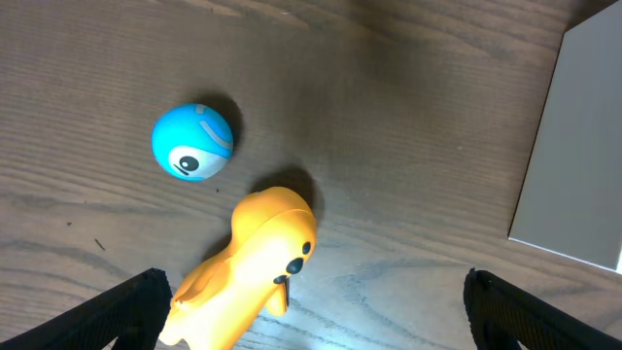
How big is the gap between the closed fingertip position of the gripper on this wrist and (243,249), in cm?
12.7

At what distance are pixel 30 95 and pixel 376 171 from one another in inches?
12.44

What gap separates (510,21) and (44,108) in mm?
421

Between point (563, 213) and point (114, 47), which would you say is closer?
point (563, 213)

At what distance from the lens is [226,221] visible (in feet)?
0.90

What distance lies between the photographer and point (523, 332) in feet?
0.22

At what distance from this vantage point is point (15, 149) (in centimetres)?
28.0

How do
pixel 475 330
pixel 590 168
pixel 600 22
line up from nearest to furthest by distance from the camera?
pixel 475 330 < pixel 590 168 < pixel 600 22

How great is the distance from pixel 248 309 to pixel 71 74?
0.26 m

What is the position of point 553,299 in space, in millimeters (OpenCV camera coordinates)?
(208, 108, 271)

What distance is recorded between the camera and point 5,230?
0.917ft

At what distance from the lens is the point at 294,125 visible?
27.5cm

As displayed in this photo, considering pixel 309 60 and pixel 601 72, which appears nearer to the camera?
pixel 601 72

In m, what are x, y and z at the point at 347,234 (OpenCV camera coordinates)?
(0.029, 0.051, 0.274)

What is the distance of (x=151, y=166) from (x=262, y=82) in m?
0.12

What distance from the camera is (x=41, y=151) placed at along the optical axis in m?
0.28

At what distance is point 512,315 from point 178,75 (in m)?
0.29

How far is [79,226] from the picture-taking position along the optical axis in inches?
10.95

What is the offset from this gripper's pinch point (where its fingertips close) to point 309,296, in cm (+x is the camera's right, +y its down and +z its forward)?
(-0.3, 7.1, 17.9)

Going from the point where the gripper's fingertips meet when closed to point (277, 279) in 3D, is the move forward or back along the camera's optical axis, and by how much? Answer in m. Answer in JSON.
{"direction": "forward", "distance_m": 0.120}

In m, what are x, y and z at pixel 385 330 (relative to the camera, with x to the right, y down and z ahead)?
(0.062, 0.135, 0.273)

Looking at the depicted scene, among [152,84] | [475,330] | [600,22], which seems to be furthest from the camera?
[152,84]

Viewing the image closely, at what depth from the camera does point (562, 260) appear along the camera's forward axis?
0.27 meters

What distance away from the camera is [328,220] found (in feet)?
0.90

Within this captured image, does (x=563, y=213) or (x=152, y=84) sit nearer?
(x=563, y=213)

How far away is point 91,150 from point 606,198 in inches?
14.99

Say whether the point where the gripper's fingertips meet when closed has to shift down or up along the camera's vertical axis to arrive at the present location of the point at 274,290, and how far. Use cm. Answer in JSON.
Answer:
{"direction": "down", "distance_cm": 4.7}
